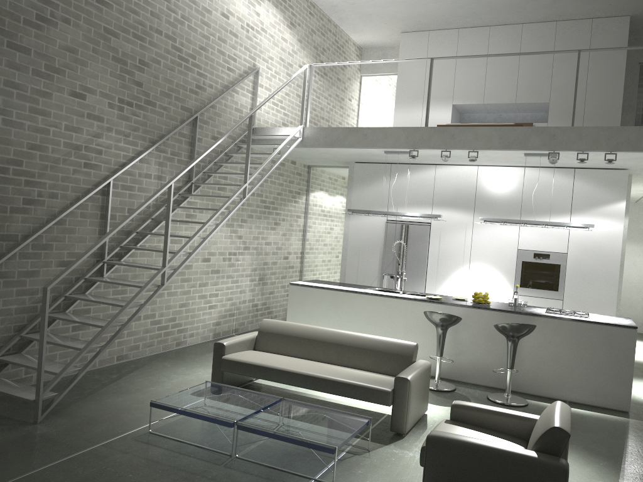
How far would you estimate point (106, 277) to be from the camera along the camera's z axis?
6.31 meters

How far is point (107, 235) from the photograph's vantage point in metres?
5.08

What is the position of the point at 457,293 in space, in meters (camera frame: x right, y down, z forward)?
(2.18, 0.84, 8.91)

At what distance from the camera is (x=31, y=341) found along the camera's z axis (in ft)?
17.8

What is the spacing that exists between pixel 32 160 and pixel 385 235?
562cm

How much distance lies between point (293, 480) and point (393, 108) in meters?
9.96

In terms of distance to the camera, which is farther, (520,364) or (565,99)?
(565,99)

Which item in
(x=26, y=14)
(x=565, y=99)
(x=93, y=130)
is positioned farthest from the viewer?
(x=565, y=99)

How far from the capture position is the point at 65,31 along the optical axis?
5.56 meters

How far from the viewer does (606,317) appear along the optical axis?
6.83m

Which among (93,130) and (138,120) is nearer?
(93,130)

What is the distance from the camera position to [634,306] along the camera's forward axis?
12.9 metres

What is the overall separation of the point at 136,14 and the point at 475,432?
5.67 meters

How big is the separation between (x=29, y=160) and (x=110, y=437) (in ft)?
8.94

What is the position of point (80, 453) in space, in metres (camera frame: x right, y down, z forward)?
(-1.76, 1.55, 4.07)

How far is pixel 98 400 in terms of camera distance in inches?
206

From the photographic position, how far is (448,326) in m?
6.57

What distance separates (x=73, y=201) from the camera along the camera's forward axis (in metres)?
5.81

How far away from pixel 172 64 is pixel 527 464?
601 cm

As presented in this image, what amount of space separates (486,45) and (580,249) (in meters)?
4.79

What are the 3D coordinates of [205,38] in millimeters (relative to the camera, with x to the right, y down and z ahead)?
(-1582, -2751, 7564)

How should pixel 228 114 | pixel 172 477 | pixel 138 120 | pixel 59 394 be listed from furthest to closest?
pixel 228 114, pixel 138 120, pixel 59 394, pixel 172 477

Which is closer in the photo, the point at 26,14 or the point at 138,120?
the point at 26,14
